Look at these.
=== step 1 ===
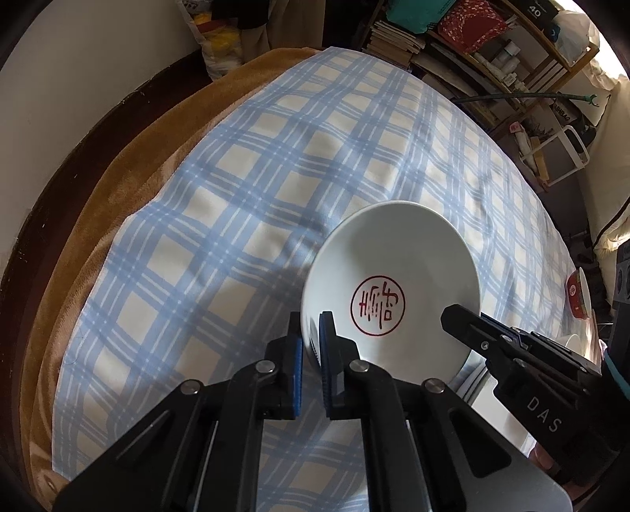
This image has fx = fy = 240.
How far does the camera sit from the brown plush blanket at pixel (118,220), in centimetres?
16.1
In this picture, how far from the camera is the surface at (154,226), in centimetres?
15.2
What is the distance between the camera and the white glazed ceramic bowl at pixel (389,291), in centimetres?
15.6
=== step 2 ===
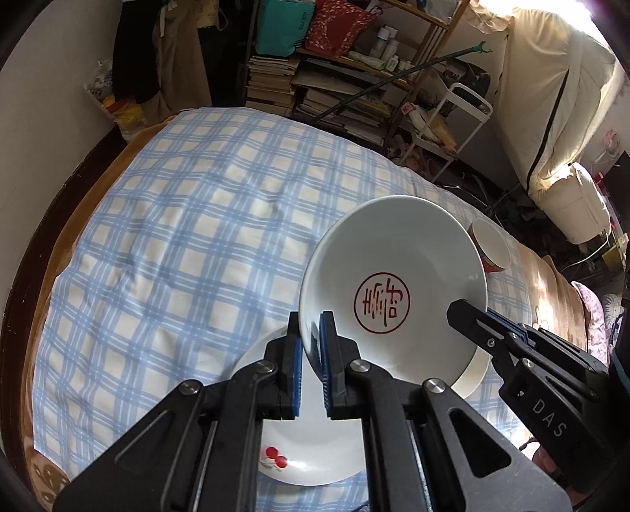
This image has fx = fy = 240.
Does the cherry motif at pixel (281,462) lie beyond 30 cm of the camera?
No.
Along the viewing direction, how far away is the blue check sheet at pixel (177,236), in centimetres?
26.8
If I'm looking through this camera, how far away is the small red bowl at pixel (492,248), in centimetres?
35.3
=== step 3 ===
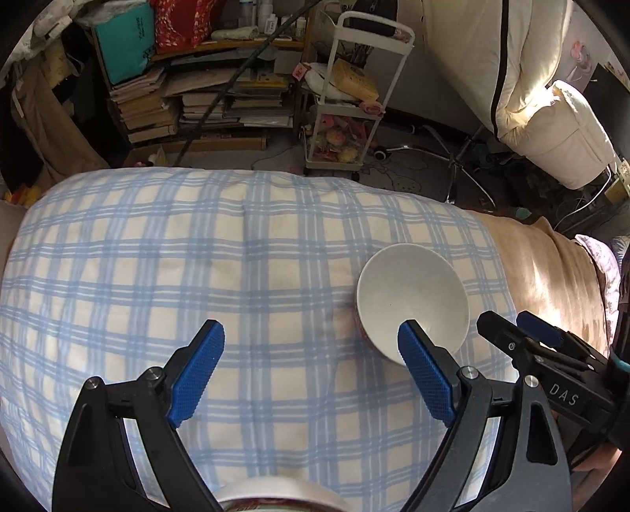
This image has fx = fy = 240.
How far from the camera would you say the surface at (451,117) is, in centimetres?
97.0
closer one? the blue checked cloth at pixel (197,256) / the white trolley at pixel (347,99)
blue checked cloth
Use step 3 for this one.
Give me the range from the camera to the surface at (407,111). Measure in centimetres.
99.3
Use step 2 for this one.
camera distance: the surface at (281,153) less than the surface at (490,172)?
Yes.
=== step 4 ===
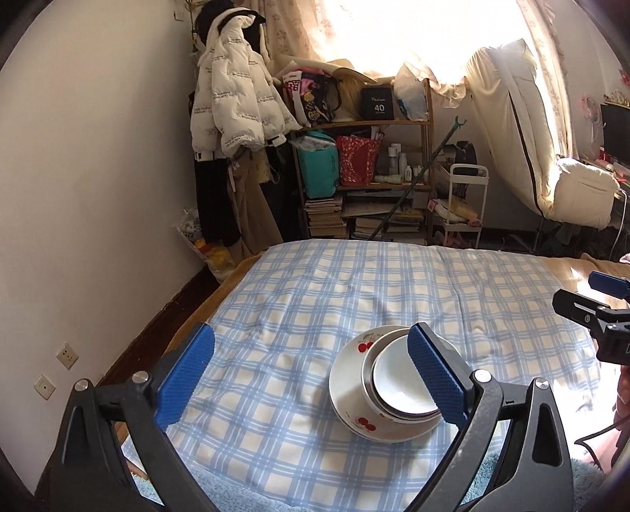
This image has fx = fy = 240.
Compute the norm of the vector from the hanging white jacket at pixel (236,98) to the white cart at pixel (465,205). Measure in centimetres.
107.0
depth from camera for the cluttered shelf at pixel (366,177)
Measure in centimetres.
112.5
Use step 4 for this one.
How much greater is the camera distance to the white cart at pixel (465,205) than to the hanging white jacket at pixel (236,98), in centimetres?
20.6
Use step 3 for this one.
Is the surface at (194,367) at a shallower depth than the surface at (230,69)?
Yes.
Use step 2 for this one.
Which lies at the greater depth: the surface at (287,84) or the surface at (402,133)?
surface at (402,133)
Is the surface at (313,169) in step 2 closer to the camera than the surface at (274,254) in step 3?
No.
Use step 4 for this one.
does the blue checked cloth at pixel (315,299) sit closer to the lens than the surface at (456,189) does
Yes.
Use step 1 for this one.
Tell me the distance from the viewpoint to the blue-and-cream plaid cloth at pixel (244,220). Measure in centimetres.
17.3
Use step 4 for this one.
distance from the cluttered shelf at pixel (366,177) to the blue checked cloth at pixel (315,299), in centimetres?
83.2
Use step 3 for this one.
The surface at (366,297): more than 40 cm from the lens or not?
No.
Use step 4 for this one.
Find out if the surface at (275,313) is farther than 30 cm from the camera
Yes.
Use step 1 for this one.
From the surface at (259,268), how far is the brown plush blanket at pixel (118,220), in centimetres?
13.9
